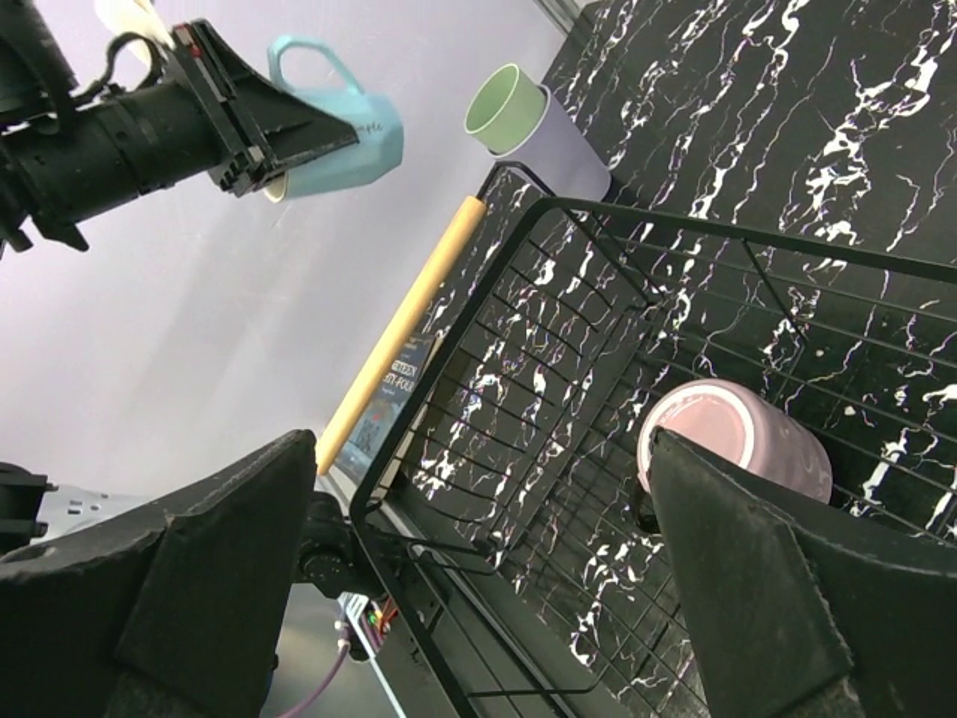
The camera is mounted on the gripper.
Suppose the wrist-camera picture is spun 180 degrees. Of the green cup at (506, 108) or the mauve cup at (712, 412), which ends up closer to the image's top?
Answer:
the mauve cup
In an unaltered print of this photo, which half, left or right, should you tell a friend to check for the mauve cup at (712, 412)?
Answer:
right
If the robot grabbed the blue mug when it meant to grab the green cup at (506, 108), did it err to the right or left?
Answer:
left
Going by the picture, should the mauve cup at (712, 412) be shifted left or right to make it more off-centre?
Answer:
right
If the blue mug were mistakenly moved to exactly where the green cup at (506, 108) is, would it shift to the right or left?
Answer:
right
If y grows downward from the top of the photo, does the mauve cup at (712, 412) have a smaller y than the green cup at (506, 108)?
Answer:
no
